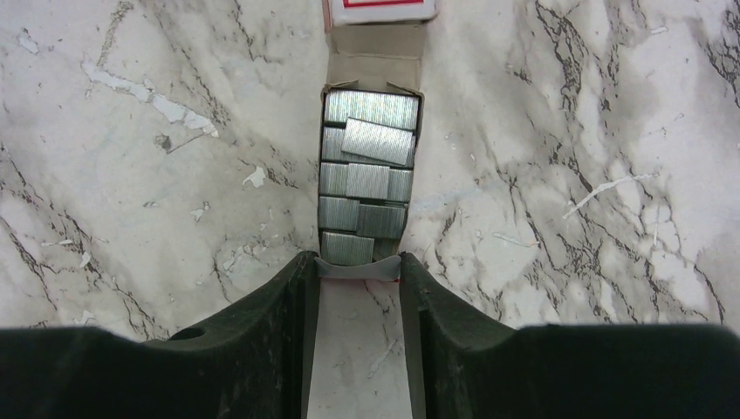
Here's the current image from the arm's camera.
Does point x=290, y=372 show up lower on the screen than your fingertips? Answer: Yes.
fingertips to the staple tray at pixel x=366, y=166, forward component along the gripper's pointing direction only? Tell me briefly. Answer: 1.7 cm along the approach axis.
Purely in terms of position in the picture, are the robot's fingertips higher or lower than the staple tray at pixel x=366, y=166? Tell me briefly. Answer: In the picture, the robot's fingertips appear lower than the staple tray at pixel x=366, y=166.
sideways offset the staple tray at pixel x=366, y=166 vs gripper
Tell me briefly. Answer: About 0.3 cm right.
